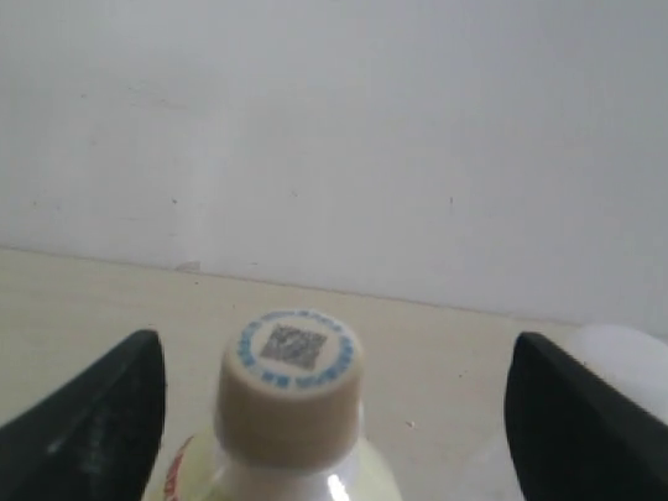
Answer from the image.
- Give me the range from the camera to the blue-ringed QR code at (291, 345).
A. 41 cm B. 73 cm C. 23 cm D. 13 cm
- D
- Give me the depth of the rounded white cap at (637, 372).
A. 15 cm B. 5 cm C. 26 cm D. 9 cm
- A
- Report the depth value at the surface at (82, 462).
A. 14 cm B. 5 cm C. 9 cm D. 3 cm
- C
